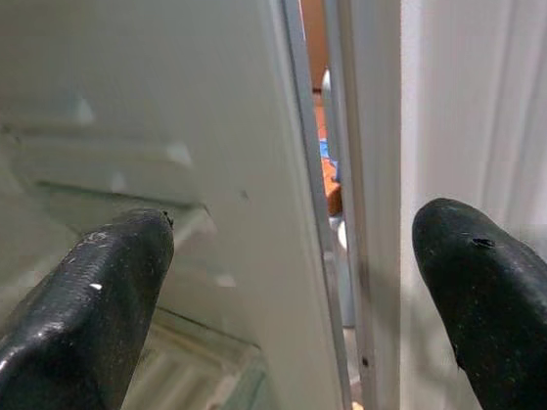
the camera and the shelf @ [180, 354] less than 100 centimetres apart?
Yes
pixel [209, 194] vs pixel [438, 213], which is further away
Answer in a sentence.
From the camera's viewpoint, the farther of pixel [209, 194] and pixel [438, 213] is pixel [209, 194].
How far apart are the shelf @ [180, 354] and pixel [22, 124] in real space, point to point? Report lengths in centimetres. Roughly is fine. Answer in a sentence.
The shelf @ [180, 354] and pixel [22, 124] sit about 25 centimetres from each other.
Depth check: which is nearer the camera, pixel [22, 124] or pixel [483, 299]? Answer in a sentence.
Looking at pixel [22, 124] and pixel [483, 299], what sits nearer the lens is pixel [483, 299].
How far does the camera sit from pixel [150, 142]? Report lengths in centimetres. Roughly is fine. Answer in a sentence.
In this image, the depth of pixel [150, 142] is roughly 27 centimetres.
